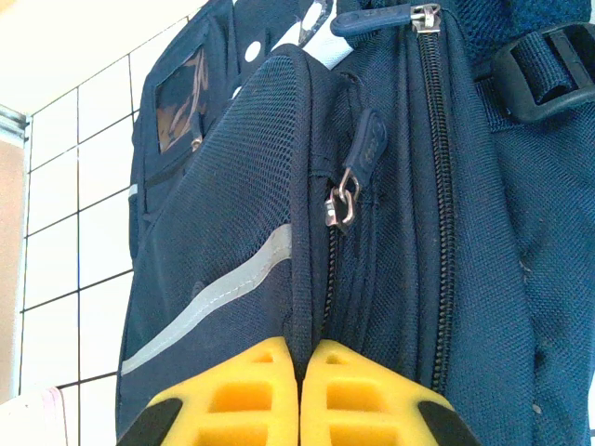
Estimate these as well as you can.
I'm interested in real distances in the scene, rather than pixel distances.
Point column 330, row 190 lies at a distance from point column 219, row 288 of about 2 inches.
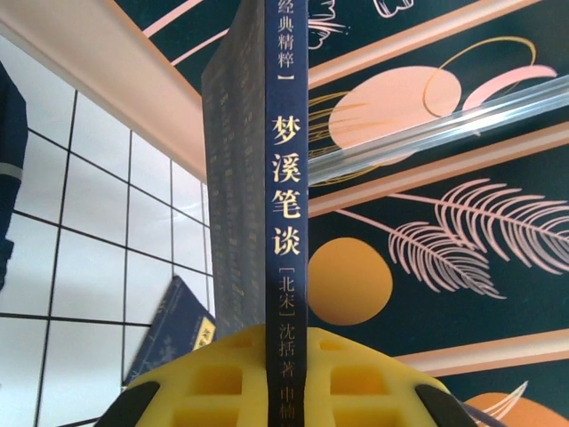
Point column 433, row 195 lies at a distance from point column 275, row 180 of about 28 inches.
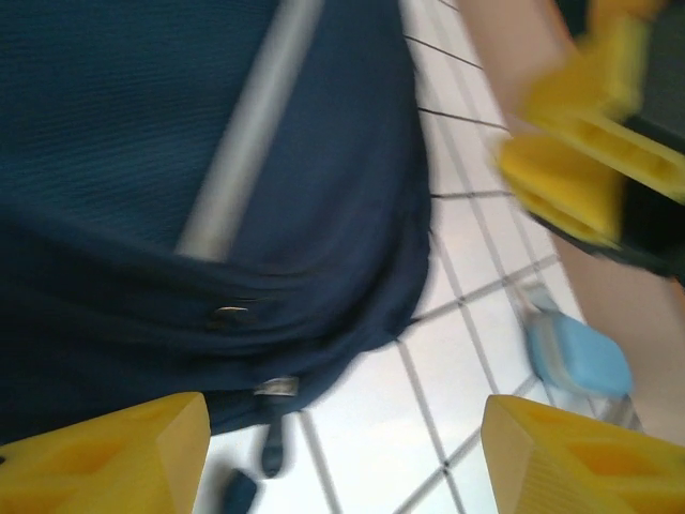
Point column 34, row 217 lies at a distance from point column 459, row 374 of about 12 inches.
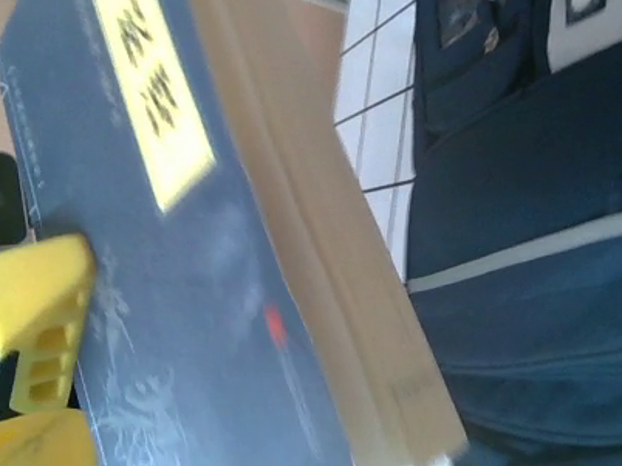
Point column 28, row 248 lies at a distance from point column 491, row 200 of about 10 inches.
